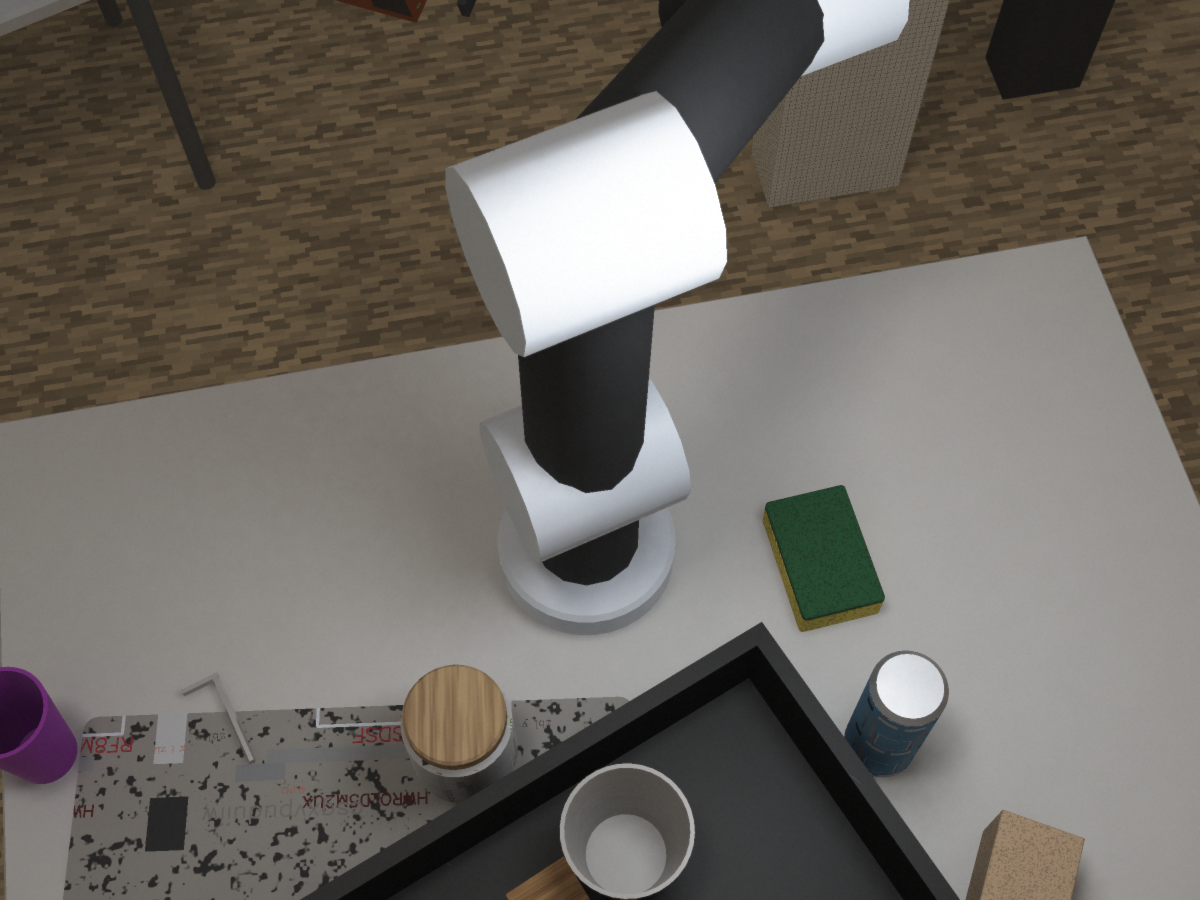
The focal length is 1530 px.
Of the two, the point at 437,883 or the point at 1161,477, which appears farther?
the point at 1161,477

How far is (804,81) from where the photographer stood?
2.063m

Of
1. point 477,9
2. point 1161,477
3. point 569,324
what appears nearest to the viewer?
point 569,324

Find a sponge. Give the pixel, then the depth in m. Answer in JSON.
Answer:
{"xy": [822, 558], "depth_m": 1.175}

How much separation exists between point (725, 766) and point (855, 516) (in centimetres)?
22.1

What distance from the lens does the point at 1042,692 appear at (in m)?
1.158

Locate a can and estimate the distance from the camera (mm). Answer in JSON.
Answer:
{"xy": [897, 711], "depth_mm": 1013}

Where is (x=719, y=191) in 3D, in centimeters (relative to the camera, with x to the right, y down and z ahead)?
(18.2, -39.4, 232.7)

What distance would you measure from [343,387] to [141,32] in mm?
984

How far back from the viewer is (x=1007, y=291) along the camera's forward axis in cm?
132.4

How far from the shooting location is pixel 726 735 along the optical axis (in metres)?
1.139

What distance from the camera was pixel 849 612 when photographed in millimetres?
1165

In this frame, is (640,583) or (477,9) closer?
(640,583)

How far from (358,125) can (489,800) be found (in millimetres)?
1568

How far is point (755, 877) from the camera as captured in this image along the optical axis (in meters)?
1.091

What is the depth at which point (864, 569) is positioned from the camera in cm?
117.1

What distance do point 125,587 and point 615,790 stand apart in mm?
425

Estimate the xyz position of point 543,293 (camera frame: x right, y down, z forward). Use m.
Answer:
(-0.028, -0.077, 0.753)

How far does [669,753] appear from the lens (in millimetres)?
1133
